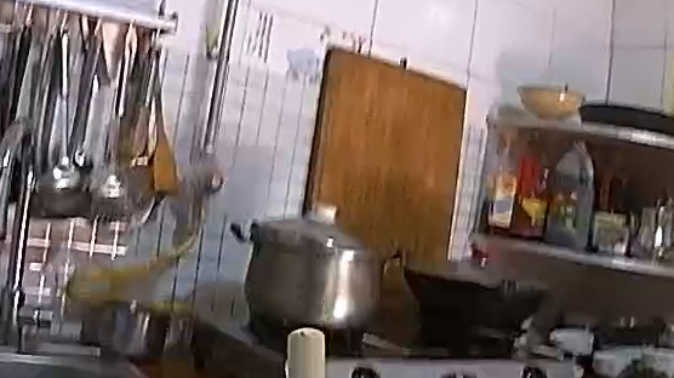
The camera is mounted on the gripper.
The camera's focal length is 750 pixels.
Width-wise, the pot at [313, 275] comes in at 23.9 cm.
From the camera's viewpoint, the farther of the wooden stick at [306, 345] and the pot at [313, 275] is the pot.
